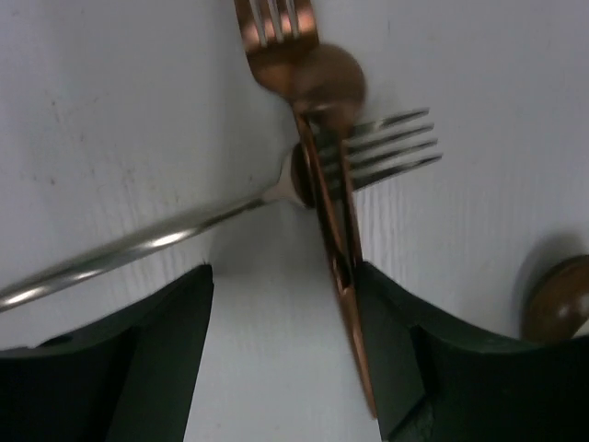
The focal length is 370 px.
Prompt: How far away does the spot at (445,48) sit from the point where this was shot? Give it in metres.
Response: About 0.137 metres

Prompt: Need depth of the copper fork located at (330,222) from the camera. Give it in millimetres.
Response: About 142 millimetres

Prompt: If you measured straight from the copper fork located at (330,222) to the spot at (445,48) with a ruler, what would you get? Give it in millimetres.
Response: About 79 millimetres

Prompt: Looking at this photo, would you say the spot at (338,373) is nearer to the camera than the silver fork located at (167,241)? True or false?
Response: False

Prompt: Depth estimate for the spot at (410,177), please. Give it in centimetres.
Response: About 14.9 centimetres

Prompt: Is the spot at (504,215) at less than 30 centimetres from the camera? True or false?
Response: True

